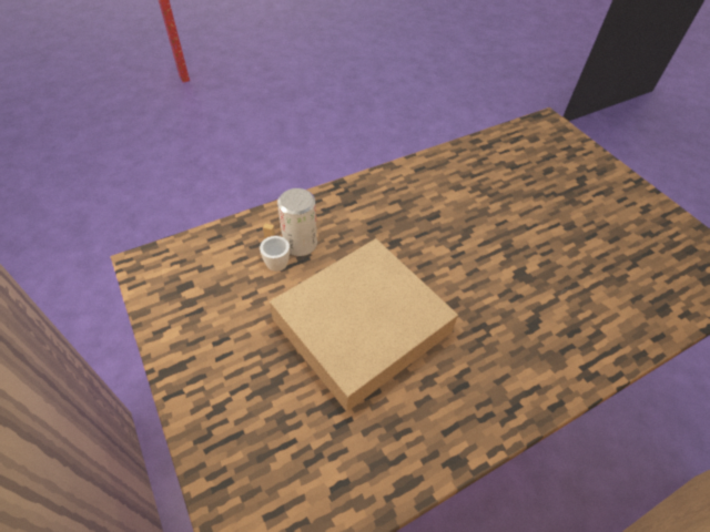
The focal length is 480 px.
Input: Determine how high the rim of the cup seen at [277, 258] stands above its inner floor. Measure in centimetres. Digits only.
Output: 4.3
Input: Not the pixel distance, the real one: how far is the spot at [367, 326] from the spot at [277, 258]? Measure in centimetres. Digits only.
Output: 21.6
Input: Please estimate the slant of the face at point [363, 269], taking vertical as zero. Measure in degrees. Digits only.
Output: 90
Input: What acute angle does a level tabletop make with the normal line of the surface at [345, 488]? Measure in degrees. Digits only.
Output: 90
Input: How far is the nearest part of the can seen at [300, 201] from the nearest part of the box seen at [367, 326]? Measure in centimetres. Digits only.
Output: 8.1
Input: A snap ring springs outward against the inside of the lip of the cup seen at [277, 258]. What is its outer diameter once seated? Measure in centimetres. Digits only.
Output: 4.4
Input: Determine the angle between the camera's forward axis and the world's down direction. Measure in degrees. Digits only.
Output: 38
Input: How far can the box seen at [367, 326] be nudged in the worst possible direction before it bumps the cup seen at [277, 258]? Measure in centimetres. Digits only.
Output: 7.5
